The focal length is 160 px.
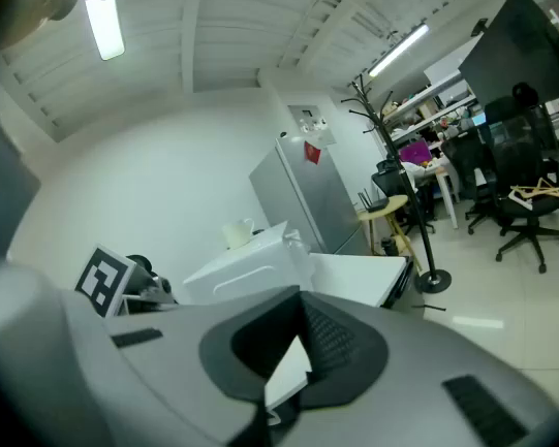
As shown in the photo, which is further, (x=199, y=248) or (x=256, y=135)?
(x=256, y=135)

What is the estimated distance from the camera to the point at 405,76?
1.647 meters

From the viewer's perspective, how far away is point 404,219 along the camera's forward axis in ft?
6.359

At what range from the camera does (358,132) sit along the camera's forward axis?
7.233 feet

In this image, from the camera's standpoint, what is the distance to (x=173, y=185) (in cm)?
120.6

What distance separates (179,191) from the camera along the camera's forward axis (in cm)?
122.0

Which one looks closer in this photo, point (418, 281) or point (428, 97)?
point (418, 281)

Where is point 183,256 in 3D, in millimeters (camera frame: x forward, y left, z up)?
(1194, 783, -280)

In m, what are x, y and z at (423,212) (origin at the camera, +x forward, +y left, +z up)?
(1.725, -2.082, 0.112)

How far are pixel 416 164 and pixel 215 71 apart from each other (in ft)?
10.550

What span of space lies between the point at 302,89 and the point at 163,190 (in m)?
2.026

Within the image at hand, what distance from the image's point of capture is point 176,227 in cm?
119.2

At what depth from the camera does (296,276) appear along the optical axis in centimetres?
35.2

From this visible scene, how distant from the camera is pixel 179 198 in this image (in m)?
1.217

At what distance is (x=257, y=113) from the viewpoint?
5.086ft

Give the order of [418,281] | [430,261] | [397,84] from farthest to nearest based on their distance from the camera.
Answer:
[397,84]
[430,261]
[418,281]

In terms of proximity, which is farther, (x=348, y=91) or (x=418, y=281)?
(x=348, y=91)

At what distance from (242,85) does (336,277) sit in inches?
91.86

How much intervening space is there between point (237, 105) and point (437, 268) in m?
2.692

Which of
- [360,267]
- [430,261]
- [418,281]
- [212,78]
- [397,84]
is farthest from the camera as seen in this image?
[397,84]

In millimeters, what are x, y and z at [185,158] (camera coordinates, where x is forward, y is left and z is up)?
(1254, 870, 566)

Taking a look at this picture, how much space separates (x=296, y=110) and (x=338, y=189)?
3.727 ft

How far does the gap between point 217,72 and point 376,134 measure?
2869 mm
